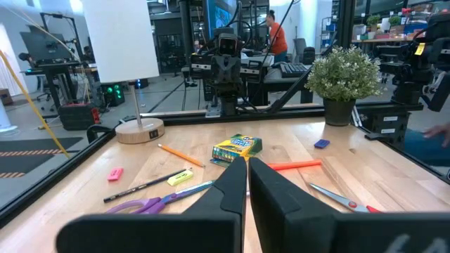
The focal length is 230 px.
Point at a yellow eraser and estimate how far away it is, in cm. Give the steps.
Pixel: (180, 178)
Endpoints: (168, 183), (192, 172)
Size in the image = √((192 − 168)² + (183 − 172)²) = 26 px
True size ≈ 5.0 cm
Distance from the camera = focal length × true size / size in the image = 230 × 5.0 / 26 = 44.2 cm
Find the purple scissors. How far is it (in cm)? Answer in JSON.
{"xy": [153, 204], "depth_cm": 36.6}
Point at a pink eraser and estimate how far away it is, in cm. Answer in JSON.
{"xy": [116, 172], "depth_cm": 47.5}
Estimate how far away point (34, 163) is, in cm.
247.4
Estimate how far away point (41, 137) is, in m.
3.294
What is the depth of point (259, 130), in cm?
66.9
